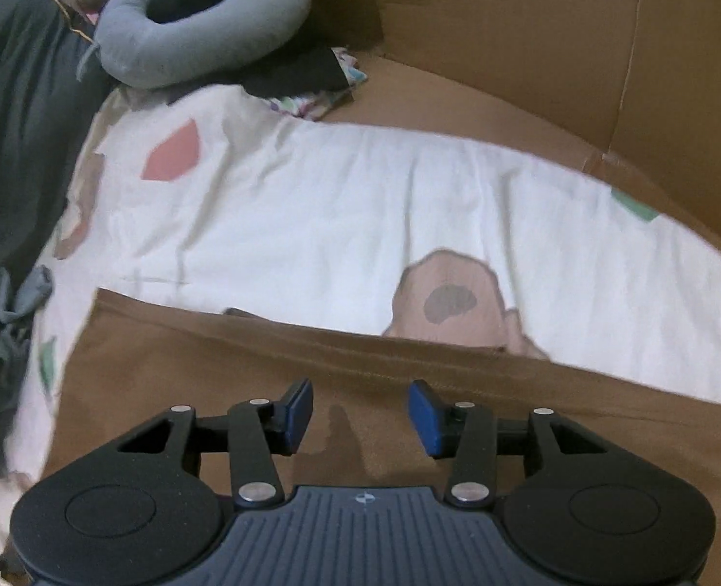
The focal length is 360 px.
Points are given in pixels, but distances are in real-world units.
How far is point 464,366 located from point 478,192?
0.406 ft

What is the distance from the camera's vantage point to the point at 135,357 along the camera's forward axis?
23.2 cm

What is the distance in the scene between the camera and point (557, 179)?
8.92 inches

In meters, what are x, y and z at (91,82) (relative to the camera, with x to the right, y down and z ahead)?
(-0.333, -0.263, 0.292)

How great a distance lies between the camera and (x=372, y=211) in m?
0.245

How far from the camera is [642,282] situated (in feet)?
0.583

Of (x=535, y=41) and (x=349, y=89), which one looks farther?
(x=349, y=89)

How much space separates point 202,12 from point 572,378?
1.493 ft

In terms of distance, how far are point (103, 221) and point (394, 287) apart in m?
0.305

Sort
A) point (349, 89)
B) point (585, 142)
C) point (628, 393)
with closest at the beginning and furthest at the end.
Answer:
point (628, 393), point (585, 142), point (349, 89)

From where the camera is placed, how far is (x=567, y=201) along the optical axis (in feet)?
0.709

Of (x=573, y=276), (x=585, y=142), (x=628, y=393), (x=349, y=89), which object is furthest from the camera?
(x=349, y=89)

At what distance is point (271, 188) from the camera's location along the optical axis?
279mm

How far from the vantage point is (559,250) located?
0.201m

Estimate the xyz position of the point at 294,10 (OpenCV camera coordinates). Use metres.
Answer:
(-0.069, -0.295, 0.286)

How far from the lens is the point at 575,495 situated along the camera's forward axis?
0.049 meters

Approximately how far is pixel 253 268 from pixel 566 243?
0.211 meters

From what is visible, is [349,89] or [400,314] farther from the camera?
[349,89]

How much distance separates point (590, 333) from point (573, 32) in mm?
224

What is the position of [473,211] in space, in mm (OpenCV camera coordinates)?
(75, -54, 226)

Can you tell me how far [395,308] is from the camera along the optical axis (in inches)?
8.15

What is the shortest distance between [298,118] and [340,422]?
11.30 inches

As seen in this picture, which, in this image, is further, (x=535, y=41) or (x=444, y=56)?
(x=444, y=56)
